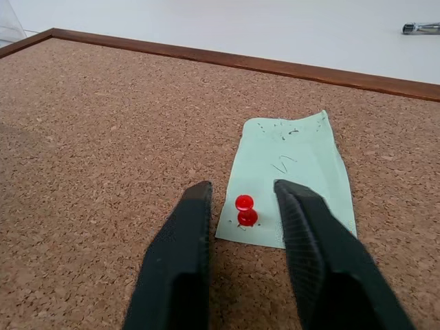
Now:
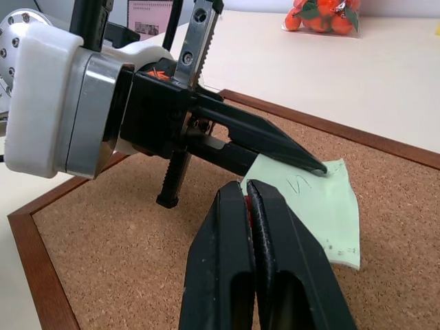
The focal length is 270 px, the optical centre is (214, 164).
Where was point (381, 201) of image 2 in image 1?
[218, 109]
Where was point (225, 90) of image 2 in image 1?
[53, 29]
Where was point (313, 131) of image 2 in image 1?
[152, 57]
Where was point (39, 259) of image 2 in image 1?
out of view
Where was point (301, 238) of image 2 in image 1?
on the gripper
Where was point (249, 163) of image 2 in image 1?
moved
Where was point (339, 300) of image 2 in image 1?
on the gripper
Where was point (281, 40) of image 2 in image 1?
out of view
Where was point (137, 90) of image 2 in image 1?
out of view
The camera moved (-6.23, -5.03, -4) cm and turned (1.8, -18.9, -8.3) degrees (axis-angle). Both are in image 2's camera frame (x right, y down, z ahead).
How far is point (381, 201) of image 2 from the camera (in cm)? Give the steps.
Match in image 1: (218, 109)
Lens distortion: small
Without the rotation = (218, 109) rotated by (-1.8, 18.9, 8.3) degrees = (318, 122)
Shift in y = 122 − 201 = -79 px
Pixels from centre = 122 − 164 = -42 px
Depth = (focal length × move down − pixels from centre × move ahead) / shift = (270 × (-5.03) − (-42) × (-4)) / (-79) = (-1358.1 − 168) / (-79) = -1526.1 / (-79) = 19.3 cm
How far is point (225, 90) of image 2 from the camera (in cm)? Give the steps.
Match in image 1: (53, 29)
Lens distortion: small
Without the rotation = (53, 29) rotated by (-1.8, 18.9, 8.3) degrees = (175, 41)
Shift in x = 175 − 225 = -50 px
Pixels from centre = 175 − 214 = -39 px
Depth = (focal length × move right − pixels from centre × move ahead) / shift = (270 × (-6.23) − (-39) × (-4)) / (-50) = (-1682.1 − 156) / (-50) = -1838.1 / (-50) = 36.8 cm
